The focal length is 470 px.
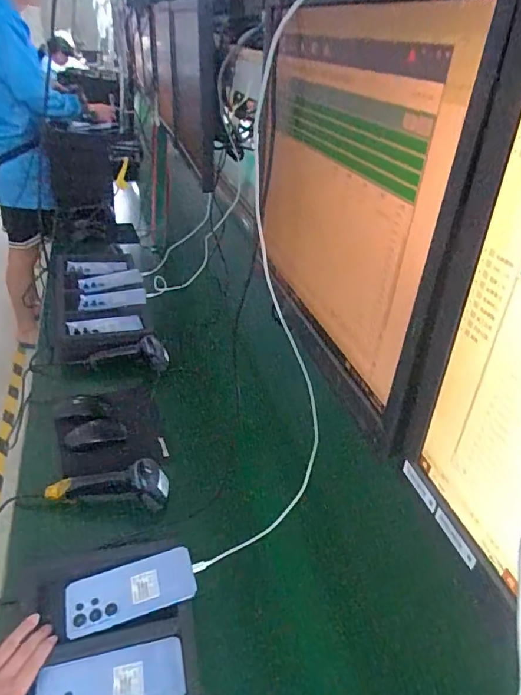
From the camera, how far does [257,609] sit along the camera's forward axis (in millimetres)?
612

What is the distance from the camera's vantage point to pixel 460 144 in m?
0.25

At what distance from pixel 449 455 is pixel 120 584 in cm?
54.2

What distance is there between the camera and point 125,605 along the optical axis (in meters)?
0.64

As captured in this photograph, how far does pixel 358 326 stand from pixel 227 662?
462 millimetres

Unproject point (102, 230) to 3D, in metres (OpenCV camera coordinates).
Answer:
(-0.558, -0.413, 1.677)

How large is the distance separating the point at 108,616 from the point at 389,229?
0.60 meters

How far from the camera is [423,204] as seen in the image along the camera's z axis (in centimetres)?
28.9

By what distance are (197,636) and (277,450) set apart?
33.1cm

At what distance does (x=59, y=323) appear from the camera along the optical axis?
1.15m

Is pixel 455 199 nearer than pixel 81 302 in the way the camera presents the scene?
Yes

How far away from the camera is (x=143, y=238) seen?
1.68 meters

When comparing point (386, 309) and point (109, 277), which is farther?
point (109, 277)

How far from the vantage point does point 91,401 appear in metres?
0.95

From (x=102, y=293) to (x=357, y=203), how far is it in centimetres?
101.7

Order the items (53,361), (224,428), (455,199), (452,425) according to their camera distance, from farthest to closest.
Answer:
(53,361) → (224,428) → (452,425) → (455,199)

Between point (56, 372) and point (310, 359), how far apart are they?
0.68m

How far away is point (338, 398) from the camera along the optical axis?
0.61m

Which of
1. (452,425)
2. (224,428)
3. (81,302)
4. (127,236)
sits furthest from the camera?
(127,236)

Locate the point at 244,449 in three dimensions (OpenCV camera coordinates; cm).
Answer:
(-3.0, 19.4, 89.1)

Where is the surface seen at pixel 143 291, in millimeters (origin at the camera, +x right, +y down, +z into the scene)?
(-300, -144, 1218)

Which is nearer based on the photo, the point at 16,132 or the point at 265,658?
the point at 265,658

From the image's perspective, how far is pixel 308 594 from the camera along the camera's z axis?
603 mm
